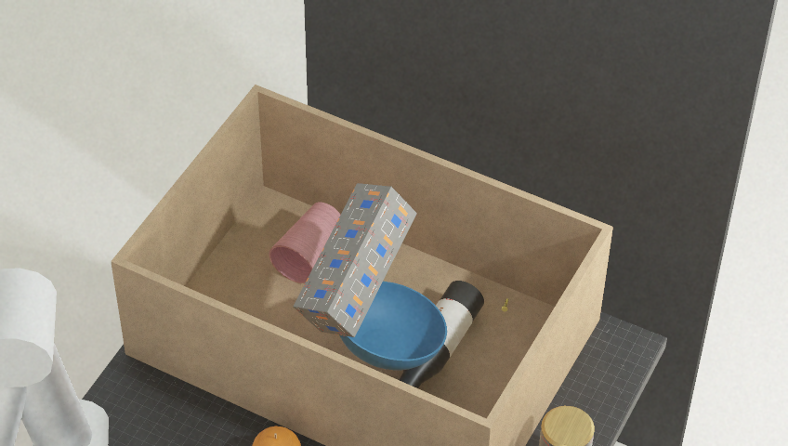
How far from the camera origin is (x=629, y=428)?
3.559 m

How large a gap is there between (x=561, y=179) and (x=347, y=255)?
1.727 ft

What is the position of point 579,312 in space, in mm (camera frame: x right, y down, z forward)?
(269, 130, 2848)

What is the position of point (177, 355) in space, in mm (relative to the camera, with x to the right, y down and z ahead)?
(-318, 194, 2879)

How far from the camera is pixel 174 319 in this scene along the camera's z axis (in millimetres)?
2811

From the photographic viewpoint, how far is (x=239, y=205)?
3.109 m

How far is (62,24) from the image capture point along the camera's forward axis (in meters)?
4.304

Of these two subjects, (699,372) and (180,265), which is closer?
(180,265)

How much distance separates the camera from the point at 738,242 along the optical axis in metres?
3.919

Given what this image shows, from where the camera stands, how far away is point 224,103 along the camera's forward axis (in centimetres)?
415.3

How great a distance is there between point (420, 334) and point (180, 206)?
0.401 meters

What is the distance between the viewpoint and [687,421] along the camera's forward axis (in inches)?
137.61

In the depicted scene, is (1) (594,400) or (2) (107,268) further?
(2) (107,268)

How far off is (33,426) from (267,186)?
70.0 centimetres

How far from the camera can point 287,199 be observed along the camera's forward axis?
10.343 feet

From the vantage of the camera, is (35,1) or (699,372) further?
(35,1)

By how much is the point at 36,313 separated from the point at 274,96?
2.184ft
